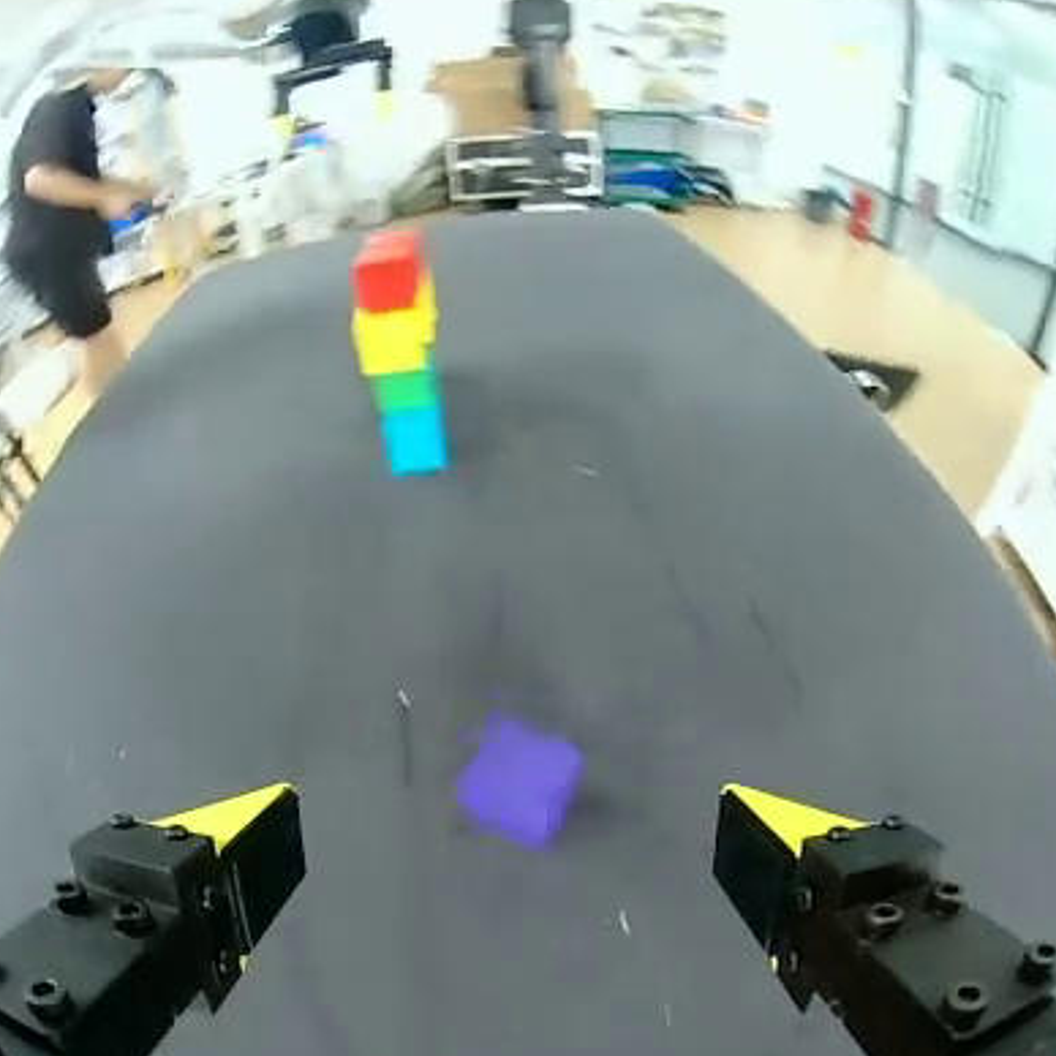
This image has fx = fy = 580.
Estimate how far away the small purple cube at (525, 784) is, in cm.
18.6
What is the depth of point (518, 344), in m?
0.413
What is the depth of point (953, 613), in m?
0.237
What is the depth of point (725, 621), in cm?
24.4
